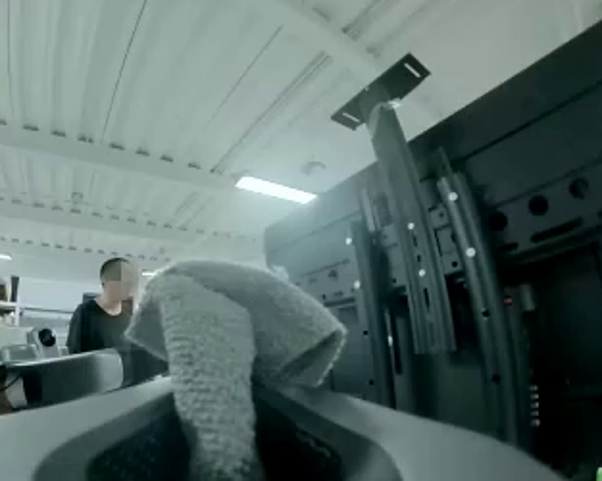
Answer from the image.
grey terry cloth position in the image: column 218, row 391
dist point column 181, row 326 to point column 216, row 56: 6.3 ft.
